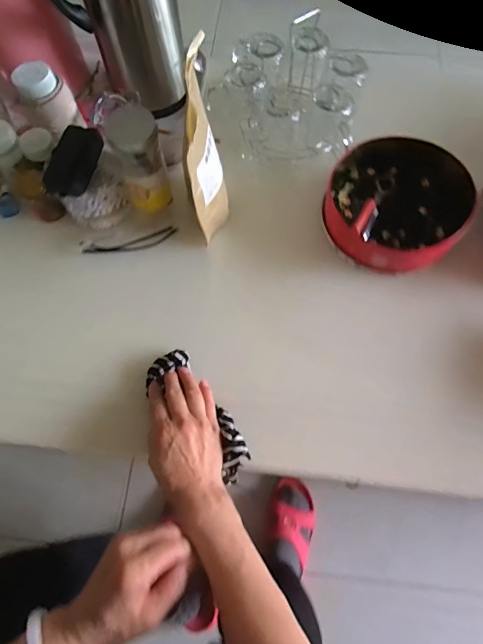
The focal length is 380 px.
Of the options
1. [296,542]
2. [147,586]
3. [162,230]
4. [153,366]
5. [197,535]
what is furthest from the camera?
[296,542]

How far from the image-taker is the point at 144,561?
1.037 feet

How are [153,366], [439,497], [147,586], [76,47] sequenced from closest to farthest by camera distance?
[147,586] < [153,366] < [76,47] < [439,497]

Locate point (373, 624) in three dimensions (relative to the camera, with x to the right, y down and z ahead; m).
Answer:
(0.276, 0.632, 0.796)

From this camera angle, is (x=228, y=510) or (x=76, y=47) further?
(x=76, y=47)

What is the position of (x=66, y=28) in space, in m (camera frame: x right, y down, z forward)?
(-0.279, -0.467, 0.606)

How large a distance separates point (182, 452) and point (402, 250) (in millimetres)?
373

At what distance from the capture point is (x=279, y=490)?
79.4 centimetres

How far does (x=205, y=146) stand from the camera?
0.434 meters

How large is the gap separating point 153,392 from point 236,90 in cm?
44.0

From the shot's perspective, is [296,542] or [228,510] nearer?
[228,510]

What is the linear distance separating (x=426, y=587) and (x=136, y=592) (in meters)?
0.751

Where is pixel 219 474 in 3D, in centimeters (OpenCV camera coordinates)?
(-2.4, 16.5, 41.4)

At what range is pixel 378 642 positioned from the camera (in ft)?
2.557

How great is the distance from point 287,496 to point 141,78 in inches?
31.54

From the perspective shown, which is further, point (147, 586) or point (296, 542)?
point (296, 542)

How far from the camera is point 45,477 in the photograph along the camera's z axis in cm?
82.8

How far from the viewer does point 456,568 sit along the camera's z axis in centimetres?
78.2

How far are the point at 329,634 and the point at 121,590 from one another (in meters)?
0.715

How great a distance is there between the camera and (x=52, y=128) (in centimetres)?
52.8

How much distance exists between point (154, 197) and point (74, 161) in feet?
0.351

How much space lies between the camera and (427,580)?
0.794 m

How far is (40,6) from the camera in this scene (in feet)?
1.838
